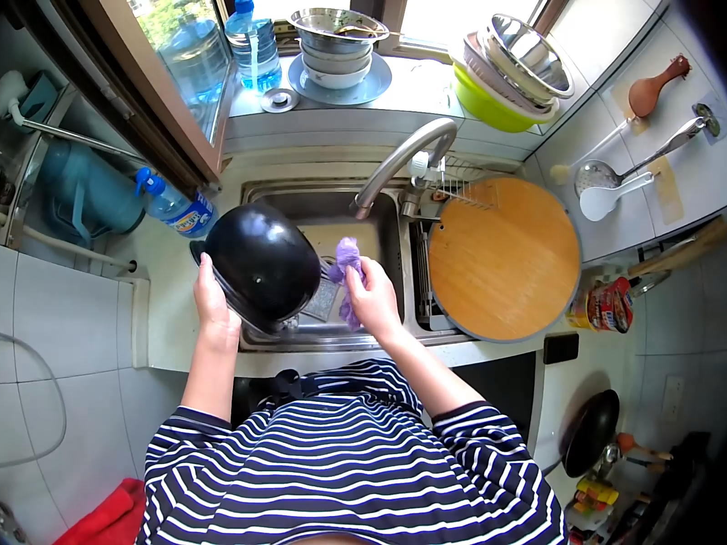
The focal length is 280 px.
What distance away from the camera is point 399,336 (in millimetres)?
367

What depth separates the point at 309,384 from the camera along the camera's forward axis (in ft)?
1.47

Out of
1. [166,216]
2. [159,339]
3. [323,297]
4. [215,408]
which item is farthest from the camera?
[323,297]

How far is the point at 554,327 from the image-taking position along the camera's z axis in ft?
2.15

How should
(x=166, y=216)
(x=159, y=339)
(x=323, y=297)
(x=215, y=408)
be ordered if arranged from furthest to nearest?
(x=323, y=297) > (x=159, y=339) > (x=166, y=216) > (x=215, y=408)

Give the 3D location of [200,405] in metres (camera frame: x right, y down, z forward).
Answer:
(-0.209, 0.180, 0.292)

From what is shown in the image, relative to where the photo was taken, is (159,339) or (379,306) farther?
(159,339)

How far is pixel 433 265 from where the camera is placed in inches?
27.50

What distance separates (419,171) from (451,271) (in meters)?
0.27

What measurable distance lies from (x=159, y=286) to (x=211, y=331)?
1.307ft

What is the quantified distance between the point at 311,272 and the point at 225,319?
16.8 centimetres

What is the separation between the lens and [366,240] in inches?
32.84

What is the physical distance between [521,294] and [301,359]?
0.53m

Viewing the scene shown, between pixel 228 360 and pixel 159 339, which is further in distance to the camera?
pixel 159 339

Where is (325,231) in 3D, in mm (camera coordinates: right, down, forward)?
(-118, -128, 850)

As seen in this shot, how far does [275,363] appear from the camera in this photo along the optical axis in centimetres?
57.5

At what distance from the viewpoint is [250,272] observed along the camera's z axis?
0.39 metres

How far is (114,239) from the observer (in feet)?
1.83

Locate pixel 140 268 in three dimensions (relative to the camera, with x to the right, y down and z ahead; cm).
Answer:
(-57.5, -0.6, 55.4)

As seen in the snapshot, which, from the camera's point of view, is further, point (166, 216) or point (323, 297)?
point (323, 297)

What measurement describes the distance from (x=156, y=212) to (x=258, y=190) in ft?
0.90

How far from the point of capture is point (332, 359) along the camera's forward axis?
1.869 feet

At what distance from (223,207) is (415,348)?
0.57 meters
